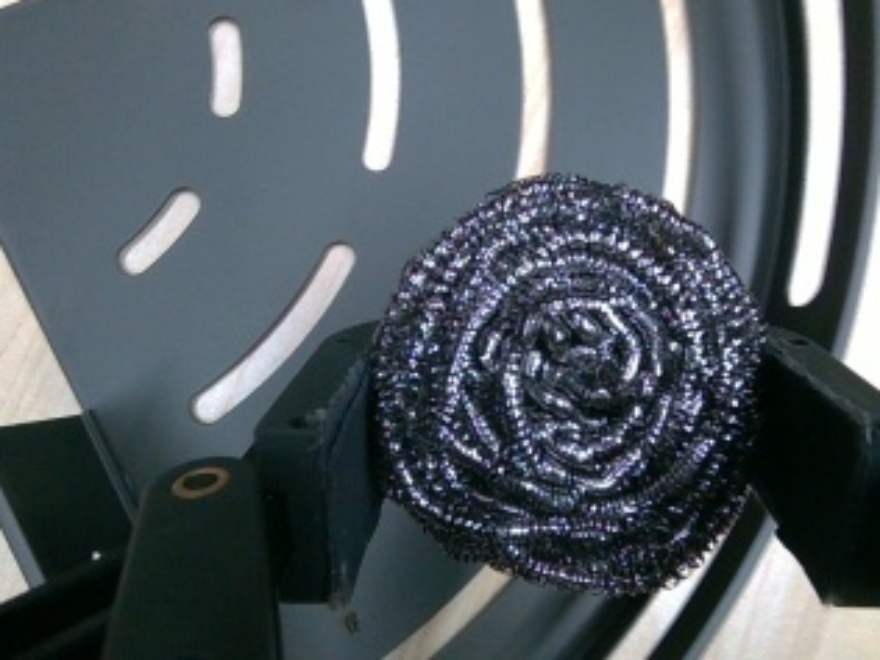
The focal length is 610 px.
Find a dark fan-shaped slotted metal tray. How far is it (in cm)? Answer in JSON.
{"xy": [68, 82], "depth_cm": 15.1}
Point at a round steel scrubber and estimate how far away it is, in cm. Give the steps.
Location: (569, 338)
Endpoints: (540, 583), (588, 182)
Span in pixels = √((588 - 540)² + (583 - 182)²) = 404 px
Actual span ≈ 5.5 cm
Distance from the camera = focal length × actual span / span in pixels = 610 × 5.5 / 404 = 8.3 cm
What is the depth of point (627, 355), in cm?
7.9
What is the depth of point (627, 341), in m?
0.08
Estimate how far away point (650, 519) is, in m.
0.08
